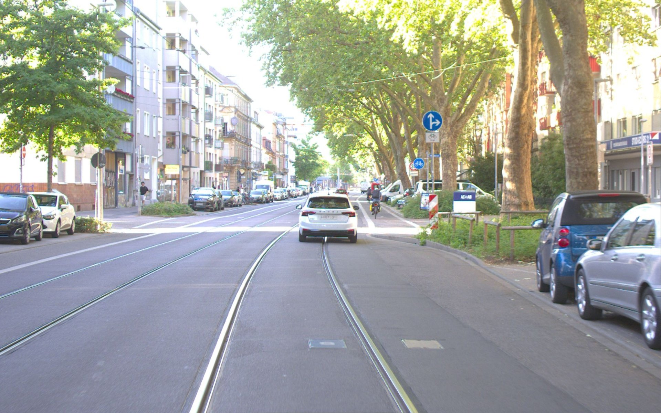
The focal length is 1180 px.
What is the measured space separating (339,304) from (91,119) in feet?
93.0

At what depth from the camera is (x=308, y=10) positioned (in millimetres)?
60401

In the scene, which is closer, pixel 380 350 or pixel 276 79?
pixel 380 350

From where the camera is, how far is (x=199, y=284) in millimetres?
18841

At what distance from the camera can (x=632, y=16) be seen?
1931 inches

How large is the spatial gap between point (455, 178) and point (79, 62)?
93.2 ft

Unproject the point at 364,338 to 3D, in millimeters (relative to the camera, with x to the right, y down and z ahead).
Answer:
(379, 1418, 12390)

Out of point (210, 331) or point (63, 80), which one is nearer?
point (210, 331)

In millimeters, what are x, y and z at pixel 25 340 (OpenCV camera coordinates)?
(-3082, 1395, 11996)

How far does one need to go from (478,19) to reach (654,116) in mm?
19036

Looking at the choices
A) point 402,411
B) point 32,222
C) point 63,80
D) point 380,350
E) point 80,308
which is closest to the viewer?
point 402,411

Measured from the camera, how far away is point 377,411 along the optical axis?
8.21 m

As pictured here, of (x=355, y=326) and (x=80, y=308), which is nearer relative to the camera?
(x=355, y=326)

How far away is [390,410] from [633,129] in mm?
65158

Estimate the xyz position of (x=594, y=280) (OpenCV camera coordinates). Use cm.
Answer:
(318, 93, 1410)

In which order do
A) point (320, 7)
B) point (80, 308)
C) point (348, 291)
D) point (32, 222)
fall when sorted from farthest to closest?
point (320, 7)
point (32, 222)
point (348, 291)
point (80, 308)

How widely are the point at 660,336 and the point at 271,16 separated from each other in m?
52.3

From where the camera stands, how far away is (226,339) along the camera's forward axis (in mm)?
12117

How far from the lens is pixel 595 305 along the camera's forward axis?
1397cm

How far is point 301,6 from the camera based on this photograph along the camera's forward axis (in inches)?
2604

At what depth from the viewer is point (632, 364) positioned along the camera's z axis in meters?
10.8

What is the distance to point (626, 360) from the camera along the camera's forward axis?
1109 cm

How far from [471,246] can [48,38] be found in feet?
63.9
